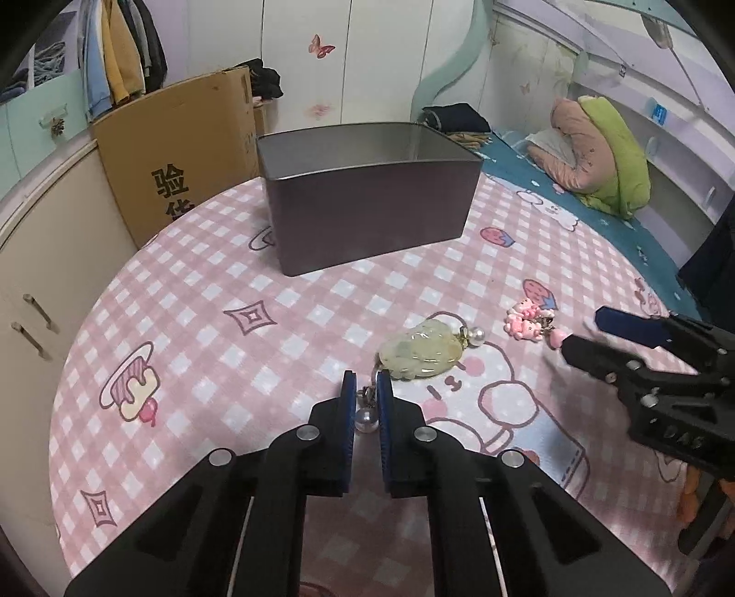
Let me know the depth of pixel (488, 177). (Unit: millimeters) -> about 307 mm
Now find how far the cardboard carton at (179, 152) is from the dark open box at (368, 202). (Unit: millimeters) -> about 735 mm
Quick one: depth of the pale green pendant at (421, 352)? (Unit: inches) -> about 5.5 in
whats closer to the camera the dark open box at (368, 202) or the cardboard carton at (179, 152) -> the dark open box
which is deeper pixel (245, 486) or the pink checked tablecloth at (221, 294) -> the pink checked tablecloth at (221, 294)
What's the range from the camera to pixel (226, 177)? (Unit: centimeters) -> about 67.1 cm
